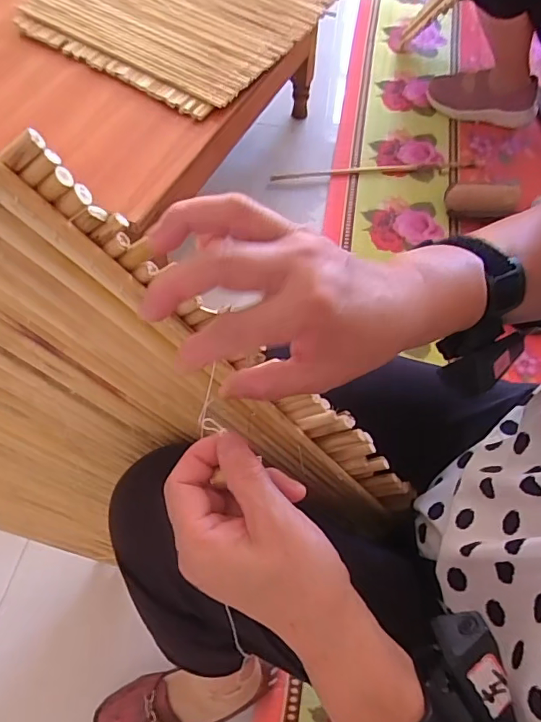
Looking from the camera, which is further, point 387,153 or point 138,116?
point 387,153

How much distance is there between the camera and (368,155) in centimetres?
119.8

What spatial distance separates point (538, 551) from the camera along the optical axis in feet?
0.867

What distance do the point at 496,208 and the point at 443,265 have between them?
881 millimetres

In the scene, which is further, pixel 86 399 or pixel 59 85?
pixel 59 85

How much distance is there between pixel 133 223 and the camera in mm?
780

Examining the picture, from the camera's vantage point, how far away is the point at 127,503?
363 millimetres

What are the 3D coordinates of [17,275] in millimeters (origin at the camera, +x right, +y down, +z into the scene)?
(-135, -43, 272)

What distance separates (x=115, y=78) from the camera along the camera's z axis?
0.942 meters

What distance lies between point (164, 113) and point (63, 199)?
0.749 metres

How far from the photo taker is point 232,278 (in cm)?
23.8

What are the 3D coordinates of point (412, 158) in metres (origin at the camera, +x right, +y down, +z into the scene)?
(0.323, -0.446, 1.191)

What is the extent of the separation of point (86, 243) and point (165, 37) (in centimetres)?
89.4

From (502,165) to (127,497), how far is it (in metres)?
1.157

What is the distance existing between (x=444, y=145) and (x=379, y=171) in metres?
0.181

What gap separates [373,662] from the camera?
22.6cm

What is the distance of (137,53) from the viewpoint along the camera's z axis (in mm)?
958

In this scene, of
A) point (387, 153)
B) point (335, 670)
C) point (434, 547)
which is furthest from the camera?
point (387, 153)

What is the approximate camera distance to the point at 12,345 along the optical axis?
31.8 cm

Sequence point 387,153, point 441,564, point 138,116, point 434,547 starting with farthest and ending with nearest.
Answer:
1. point 387,153
2. point 138,116
3. point 434,547
4. point 441,564

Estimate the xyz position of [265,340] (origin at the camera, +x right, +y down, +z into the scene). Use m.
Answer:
(-0.002, -0.008, 0.242)

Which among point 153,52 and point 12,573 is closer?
point 12,573

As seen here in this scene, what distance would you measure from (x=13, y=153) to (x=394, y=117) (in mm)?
1205
